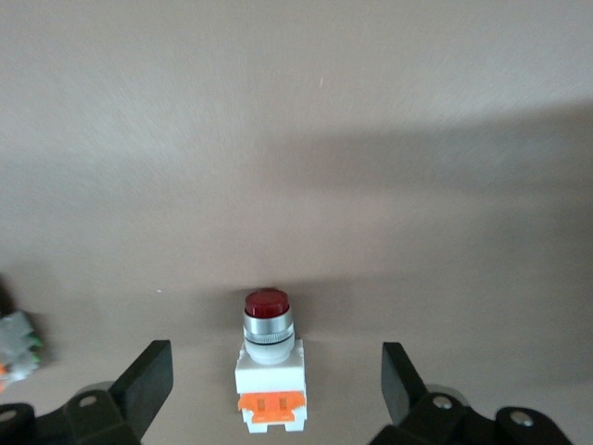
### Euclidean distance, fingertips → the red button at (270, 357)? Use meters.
0.024

